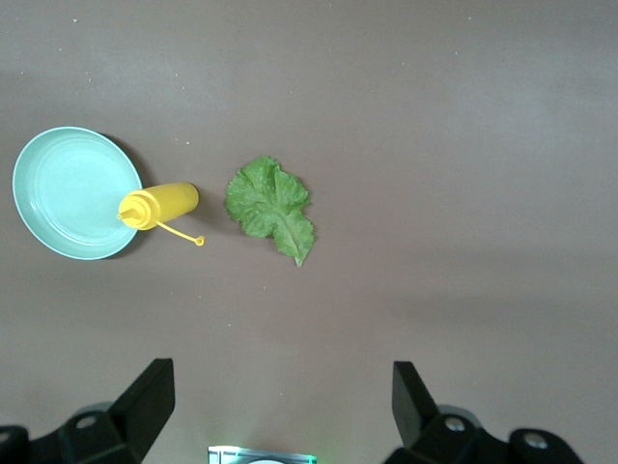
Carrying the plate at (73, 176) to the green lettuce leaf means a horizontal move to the right in the frame.
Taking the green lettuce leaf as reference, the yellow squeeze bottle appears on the left side in the photo.
